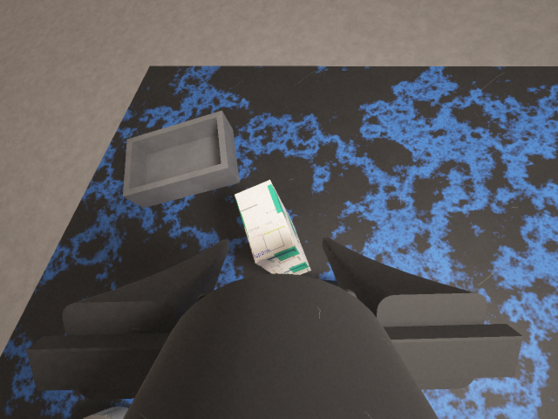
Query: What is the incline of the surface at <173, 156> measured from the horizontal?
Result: 0 degrees
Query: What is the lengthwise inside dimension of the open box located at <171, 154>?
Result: 12.3 cm
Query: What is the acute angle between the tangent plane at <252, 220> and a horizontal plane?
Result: 0 degrees
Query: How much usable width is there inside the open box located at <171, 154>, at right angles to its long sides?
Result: 7.2 cm
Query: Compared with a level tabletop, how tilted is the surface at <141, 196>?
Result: 89 degrees
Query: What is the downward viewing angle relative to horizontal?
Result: 65 degrees
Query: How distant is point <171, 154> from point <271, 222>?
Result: 24.8 cm
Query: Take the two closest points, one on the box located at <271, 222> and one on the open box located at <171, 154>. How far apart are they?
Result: 7.9 cm
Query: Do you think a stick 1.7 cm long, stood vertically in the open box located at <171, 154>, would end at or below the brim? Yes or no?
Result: yes
